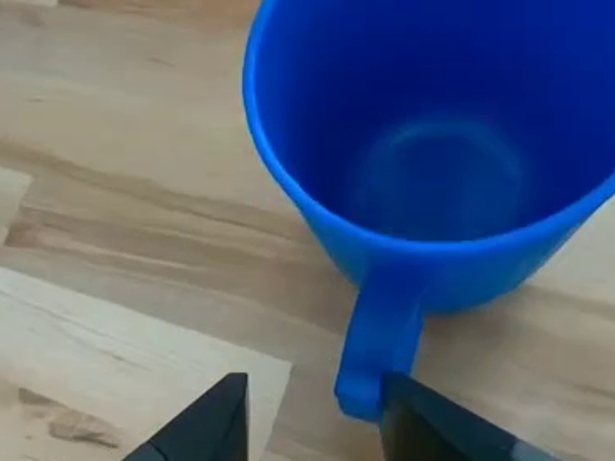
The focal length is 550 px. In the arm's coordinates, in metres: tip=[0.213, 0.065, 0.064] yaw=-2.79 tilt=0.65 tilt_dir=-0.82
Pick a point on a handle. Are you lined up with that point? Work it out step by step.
Handle: pixel (386, 316)
Where the gripper would land if lowered vertically: (335, 400)
Offset right in the picture ≈ 0.012 m
Offset up in the picture ≈ 0.018 m
Picture right, in the arm's axes = (cos(yaw), sin(yaw)) = (cos(-2.79), sin(-2.79)) = (-0.939, -0.344)
Picture up, in the arm's axes = (-sin(yaw), cos(yaw)) = (0.344, -0.939)
Move = offset right × picture right + offset up × picture up = 0.012 × (-0.939, -0.344) + 0.018 × (0.344, -0.939) = (-0.005, -0.021) m
New position = tip + move = (0.213, 0.065) + (-0.005, -0.021) = (0.208, 0.044) m
Length of the move = √((-0.005)² + (-0.021)²) = 0.022 m
Lined up (within 0.02 m)? 0.022 ≥ 0.02, so no
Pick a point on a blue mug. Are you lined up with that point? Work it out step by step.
Blue mug: pixel (457, 119)
Where the gripper would land if lowered vertically: (335, 400)
Offset right in the picture ≈ 0.034 m
Offset up in the picture ≈ 0.096 m
Picture right, in the arm's axes = (cos(yaw), sin(yaw)) = (cos(-2.79), sin(-2.79)) = (-0.939, -0.344)
Picture up, in the arm's axes = (-sin(yaw), cos(yaw)) = (0.344, -0.939)
Move = offset right × picture right + offset up × picture up = 0.034 × (-0.939, -0.344) + 0.096 × (0.344, -0.939) = (0.001, -0.102) m
New position = tip + move = (0.213, 0.065) + (0.001, -0.102) = (0.214, -0.037) m
Length of the move = √(0.001² + (-0.102)²) = 0.102 m
Lined up (within 0.02 m)? 0.102 ≥ 0.02, so no
